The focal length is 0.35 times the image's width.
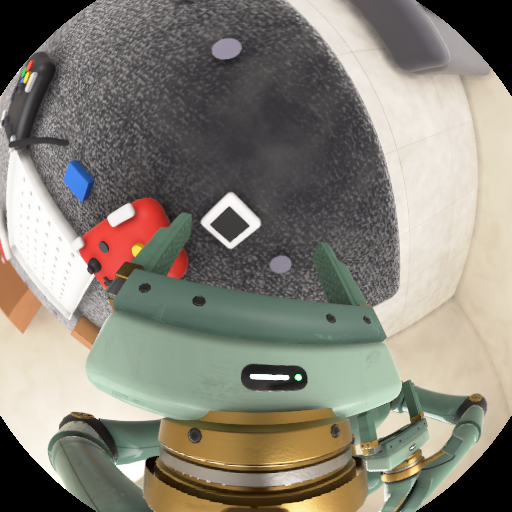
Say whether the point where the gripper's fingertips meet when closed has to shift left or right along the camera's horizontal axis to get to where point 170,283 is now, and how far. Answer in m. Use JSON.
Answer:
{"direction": "left", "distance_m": 0.031}

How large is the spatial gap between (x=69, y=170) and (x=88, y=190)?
0.047 m

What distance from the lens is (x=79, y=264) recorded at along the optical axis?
23.5 centimetres

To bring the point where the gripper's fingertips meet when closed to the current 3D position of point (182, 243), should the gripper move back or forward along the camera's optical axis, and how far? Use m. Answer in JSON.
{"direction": "back", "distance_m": 0.023}

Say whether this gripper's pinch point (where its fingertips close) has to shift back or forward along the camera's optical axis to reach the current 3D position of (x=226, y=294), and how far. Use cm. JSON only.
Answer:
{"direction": "back", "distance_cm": 8.8}

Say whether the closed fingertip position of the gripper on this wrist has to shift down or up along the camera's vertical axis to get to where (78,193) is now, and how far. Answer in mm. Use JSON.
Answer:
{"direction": "up", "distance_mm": 69}

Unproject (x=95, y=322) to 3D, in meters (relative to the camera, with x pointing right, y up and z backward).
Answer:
(-0.487, -0.202, -0.372)

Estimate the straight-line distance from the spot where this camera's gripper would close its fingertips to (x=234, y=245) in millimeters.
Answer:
60

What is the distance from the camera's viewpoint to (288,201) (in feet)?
0.615

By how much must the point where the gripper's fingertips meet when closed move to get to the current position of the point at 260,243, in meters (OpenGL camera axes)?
(0.005, -0.001, -0.066)

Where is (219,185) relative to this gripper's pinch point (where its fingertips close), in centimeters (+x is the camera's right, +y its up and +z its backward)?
(-3.8, 5.8, -2.5)

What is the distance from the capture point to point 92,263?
166mm

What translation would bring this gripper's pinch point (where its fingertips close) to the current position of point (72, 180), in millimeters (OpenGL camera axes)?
(-248, 86, 13)

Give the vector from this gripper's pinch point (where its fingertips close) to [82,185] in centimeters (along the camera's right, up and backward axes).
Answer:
(-22.6, 7.6, 0.6)

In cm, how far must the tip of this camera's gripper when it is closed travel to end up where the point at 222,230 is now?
5.5

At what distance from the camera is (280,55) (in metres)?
0.095

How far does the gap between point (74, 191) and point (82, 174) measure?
0.100 feet

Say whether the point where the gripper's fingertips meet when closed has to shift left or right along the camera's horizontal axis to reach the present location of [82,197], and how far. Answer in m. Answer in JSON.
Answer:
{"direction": "left", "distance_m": 0.234}

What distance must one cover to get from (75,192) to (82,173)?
0.030 meters

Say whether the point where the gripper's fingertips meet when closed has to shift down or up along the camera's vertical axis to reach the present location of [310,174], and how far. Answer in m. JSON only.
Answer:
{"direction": "up", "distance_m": 0.068}
